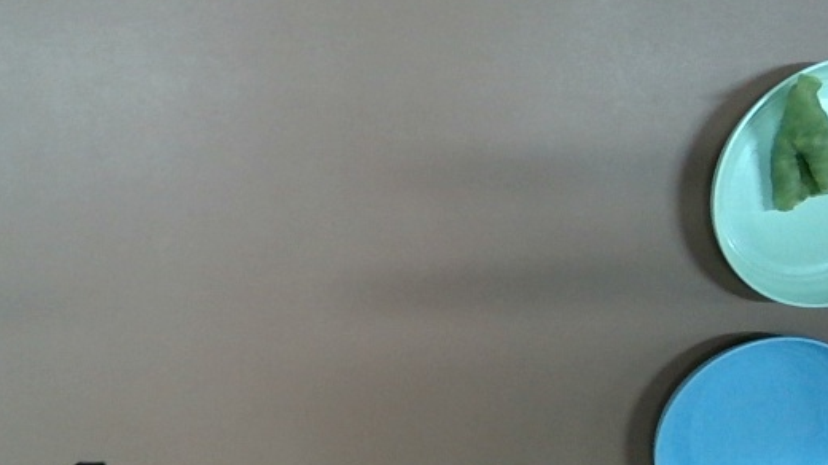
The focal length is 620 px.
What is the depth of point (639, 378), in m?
0.544
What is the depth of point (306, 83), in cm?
48.2
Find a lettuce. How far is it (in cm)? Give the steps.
Pixel: (798, 147)
Edges: (802, 74), (802, 201)
Span in pixels = 201 − 74 = 127 px
Real span ≈ 10.4 cm
Depth = focal length × real span ÷ span in pixels = 620 × 10.4 ÷ 127 = 50.8 cm
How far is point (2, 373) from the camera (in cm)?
52.6
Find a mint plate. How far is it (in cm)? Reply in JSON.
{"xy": [771, 250], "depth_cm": 51.3}
